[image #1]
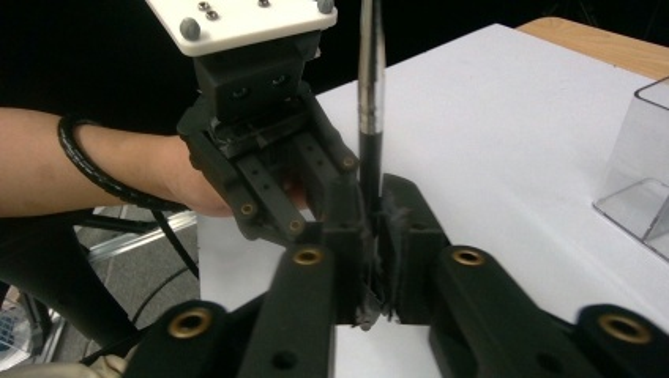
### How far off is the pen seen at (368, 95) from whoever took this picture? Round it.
8 centimeters

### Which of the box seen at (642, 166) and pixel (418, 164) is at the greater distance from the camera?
Pixel (418, 164)

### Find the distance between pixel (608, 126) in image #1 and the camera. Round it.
32 centimeters

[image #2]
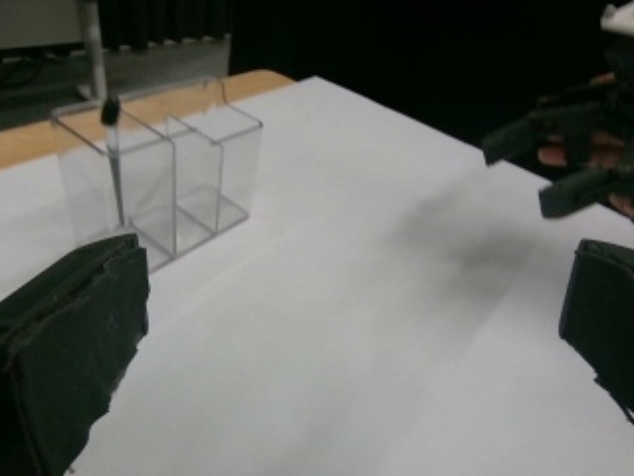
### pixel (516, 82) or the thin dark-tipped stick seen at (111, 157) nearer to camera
The thin dark-tipped stick seen at (111, 157)

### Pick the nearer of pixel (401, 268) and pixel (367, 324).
Pixel (367, 324)

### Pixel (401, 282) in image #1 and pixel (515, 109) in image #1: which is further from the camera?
Pixel (515, 109) in image #1

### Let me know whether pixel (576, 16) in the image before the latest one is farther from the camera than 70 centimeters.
Yes

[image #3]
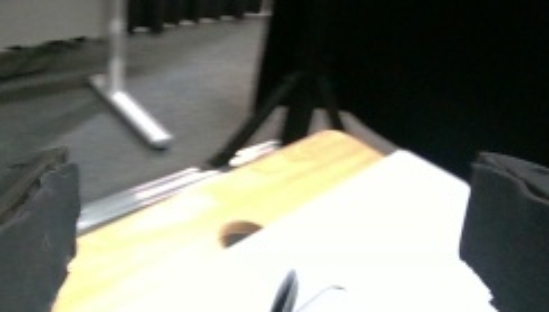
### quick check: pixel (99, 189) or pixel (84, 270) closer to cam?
Pixel (84, 270)

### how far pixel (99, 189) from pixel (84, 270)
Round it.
105 centimeters

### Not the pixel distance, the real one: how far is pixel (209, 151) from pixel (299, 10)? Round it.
54 centimeters

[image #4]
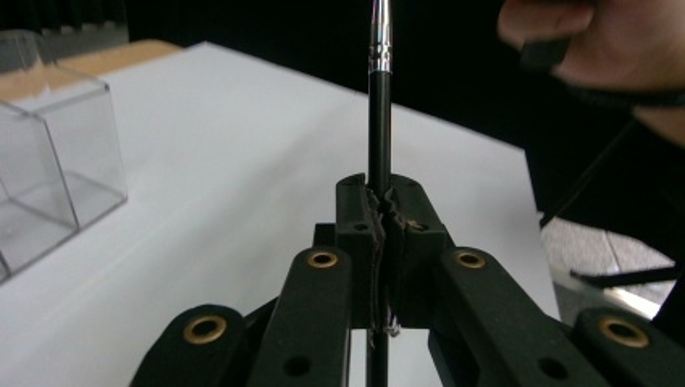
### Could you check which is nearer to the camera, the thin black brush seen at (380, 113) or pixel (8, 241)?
The thin black brush seen at (380, 113)

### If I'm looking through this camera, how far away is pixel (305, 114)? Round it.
43 centimeters

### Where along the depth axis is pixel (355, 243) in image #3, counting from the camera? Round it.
45 centimeters

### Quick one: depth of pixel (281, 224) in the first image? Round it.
15 centimeters

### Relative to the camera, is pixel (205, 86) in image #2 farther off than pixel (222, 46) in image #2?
No

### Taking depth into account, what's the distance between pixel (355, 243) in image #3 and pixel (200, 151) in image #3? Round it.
123 centimeters

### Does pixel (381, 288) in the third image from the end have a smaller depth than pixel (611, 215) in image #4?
Yes

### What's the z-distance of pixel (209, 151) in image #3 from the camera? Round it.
164 centimeters

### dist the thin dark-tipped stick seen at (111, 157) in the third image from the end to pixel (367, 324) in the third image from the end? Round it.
19 centimeters

